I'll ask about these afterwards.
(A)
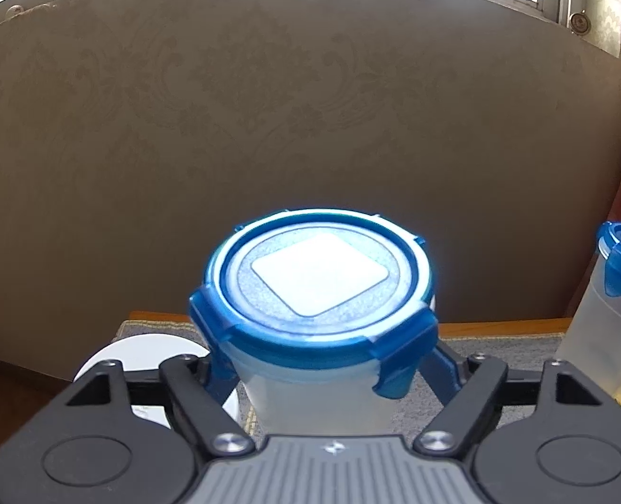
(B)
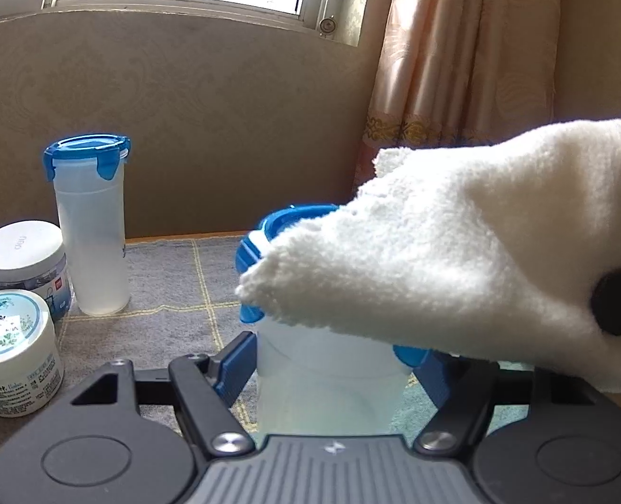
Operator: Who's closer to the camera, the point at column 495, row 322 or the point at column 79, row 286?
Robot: The point at column 495, row 322
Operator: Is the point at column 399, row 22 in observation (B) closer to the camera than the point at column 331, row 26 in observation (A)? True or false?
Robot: False
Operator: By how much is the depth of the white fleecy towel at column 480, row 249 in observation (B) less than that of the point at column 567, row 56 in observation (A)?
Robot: 28.9cm
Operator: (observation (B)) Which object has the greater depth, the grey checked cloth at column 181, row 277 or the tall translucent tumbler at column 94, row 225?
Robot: The grey checked cloth
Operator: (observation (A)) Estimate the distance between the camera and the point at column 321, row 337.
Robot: Approx. 8.9cm
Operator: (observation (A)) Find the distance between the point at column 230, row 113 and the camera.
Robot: Approx. 42.8cm
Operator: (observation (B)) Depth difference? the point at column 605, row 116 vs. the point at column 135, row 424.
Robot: Approx. 63.3cm
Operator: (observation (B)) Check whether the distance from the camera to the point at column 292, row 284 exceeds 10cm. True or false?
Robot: False
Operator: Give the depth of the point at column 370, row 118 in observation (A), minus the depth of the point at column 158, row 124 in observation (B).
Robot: -16.2cm
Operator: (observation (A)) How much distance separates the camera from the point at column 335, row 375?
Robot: Approx. 9.2cm
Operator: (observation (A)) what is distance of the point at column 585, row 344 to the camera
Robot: Approx. 16.6cm
